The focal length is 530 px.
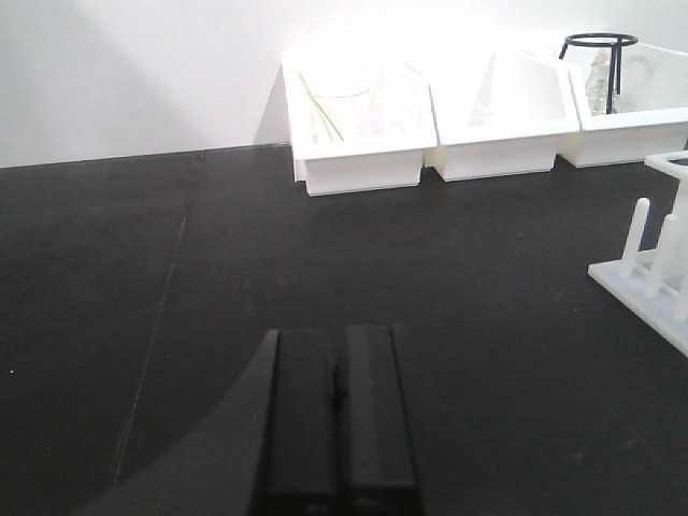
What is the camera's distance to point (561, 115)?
1.951ft

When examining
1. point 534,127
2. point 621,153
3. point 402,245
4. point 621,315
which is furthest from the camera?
point 621,153

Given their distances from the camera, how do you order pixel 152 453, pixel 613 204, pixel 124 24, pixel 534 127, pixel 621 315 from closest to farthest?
1. pixel 152 453
2. pixel 621 315
3. pixel 613 204
4. pixel 534 127
5. pixel 124 24

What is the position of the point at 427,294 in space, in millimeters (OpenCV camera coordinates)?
(77, 48, 426)

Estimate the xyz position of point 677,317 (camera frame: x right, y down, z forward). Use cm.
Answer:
(23.6, 5.7, 36.2)

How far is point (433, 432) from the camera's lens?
0.261ft

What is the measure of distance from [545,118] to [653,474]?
0.450m

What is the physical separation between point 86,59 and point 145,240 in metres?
0.326

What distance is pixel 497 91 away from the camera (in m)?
0.752

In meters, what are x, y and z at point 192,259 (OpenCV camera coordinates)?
(-0.130, 0.024, 0.498)

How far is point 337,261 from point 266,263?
2.57 inches

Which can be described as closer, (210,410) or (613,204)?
(210,410)

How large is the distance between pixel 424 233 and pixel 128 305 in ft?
0.903

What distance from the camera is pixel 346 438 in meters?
0.081

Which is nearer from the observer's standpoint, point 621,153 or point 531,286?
point 531,286

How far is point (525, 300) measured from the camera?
0.411 meters

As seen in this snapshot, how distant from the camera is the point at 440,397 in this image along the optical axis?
1.079 ft

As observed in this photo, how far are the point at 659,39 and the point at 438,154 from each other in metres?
0.445

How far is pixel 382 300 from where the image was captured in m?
0.423

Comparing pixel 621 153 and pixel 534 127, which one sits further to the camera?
pixel 621 153

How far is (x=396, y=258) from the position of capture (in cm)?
47.7

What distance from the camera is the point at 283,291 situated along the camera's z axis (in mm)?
443

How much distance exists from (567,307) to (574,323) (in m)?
0.018
